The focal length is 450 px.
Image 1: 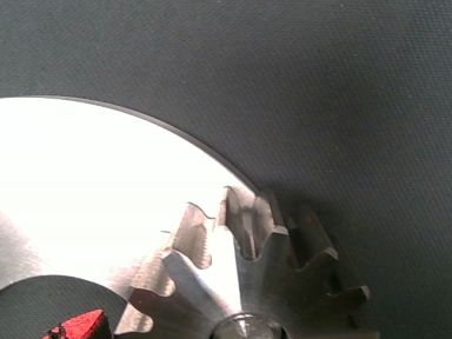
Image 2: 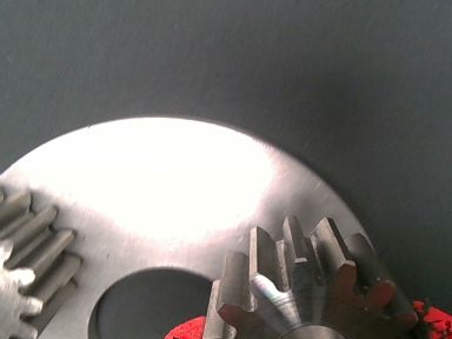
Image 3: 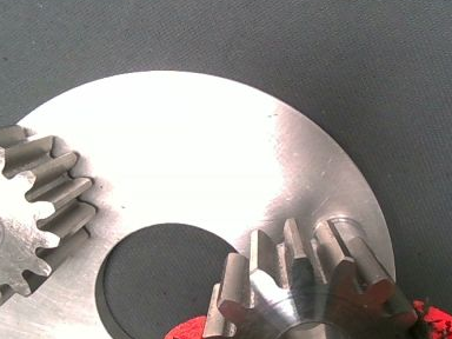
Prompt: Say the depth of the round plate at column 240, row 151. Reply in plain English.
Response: That's 0.128 meters.

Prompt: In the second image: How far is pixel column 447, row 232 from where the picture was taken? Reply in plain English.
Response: About 0.133 meters from the camera.

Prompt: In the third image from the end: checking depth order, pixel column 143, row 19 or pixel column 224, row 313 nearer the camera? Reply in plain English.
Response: Should be pixel column 224, row 313.

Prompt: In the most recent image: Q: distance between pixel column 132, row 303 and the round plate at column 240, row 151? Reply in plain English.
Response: Somewhere around 0.063 meters.

